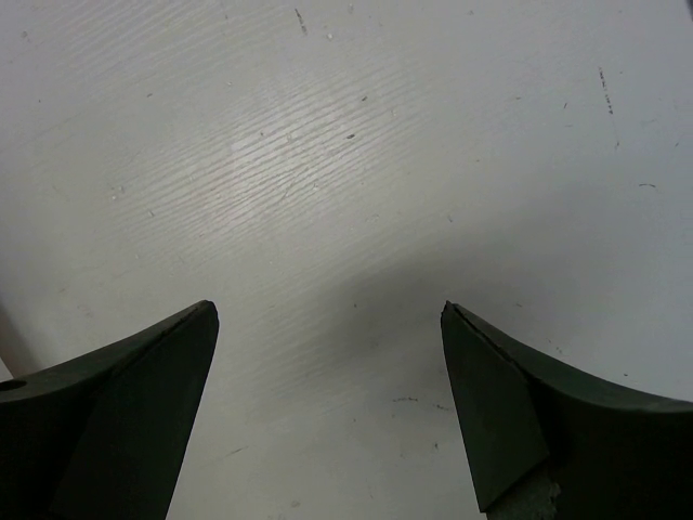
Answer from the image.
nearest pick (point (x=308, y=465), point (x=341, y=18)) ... Point (x=341, y=18).
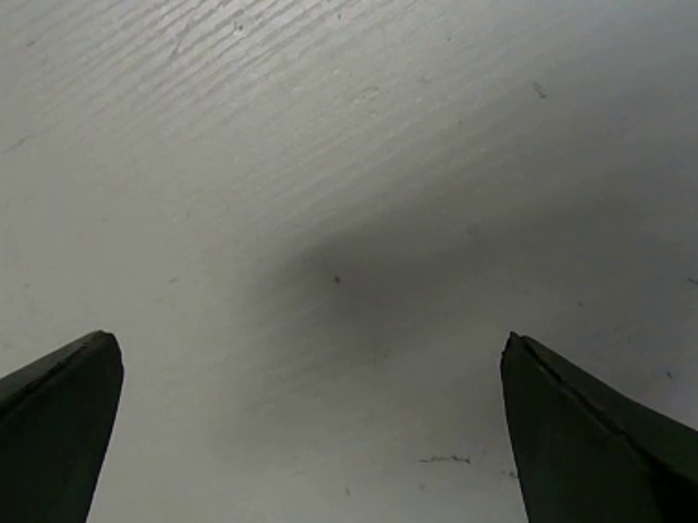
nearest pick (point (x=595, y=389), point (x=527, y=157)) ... Point (x=595, y=389).
